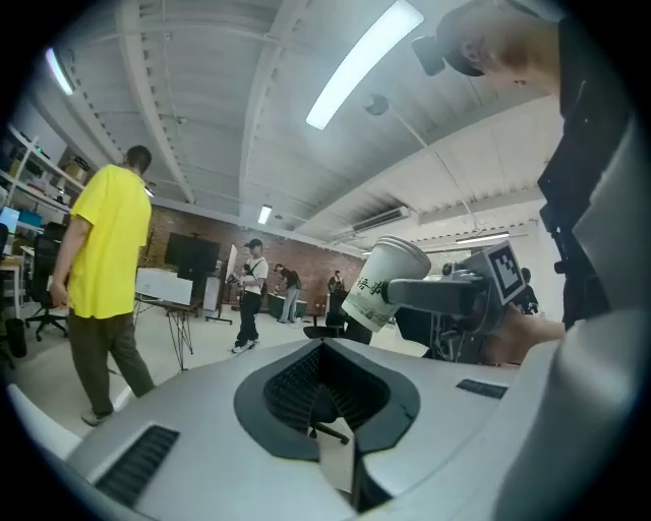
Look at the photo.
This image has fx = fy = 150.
nearer the camera? point (231, 314) or point (269, 167)
Tell me briefly.
Answer: Point (269, 167), I think.
nearer the camera? point (363, 251) or the cups seen at (380, 267)
Tell me briefly.
Answer: The cups seen at (380, 267), I think.
nearer the camera? point (277, 312) or point (327, 175)
Tell me briefly.
Answer: Point (327, 175), I think.
nearer the camera? point (189, 265) or point (333, 229)
Tell me briefly.
Answer: Point (189, 265), I think.
Next, the distance between point (277, 312) and the cups seen at (380, 267). Tell me briefly.
Answer: About 14.0 feet.
